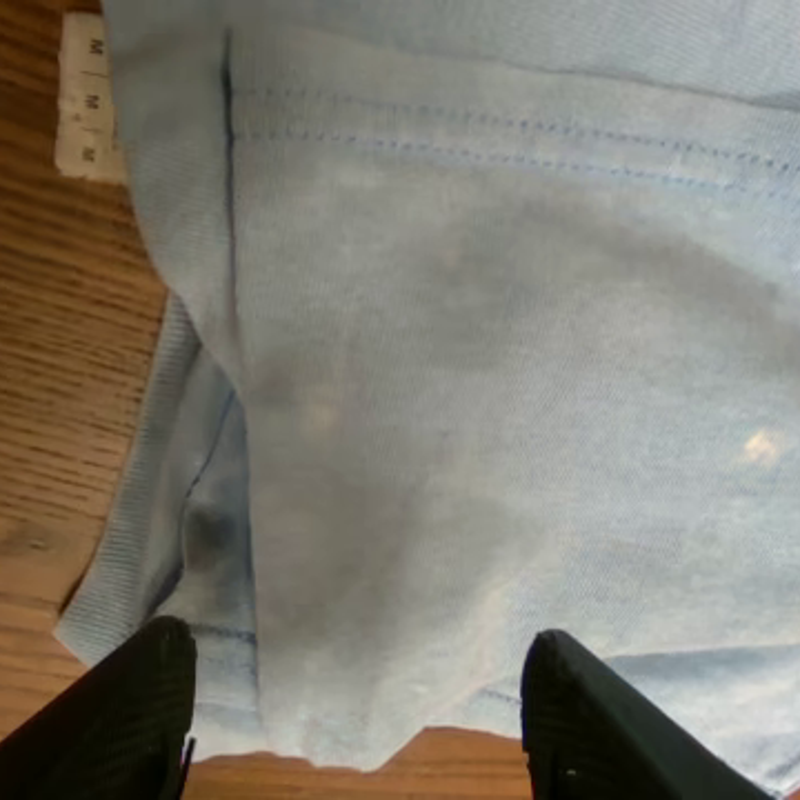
What's the spacing between the jaw tips and the cloth @ (612,370)? Roughly is fine.
Right now, the cloth @ (612,370) is 84 mm from the gripper tips.
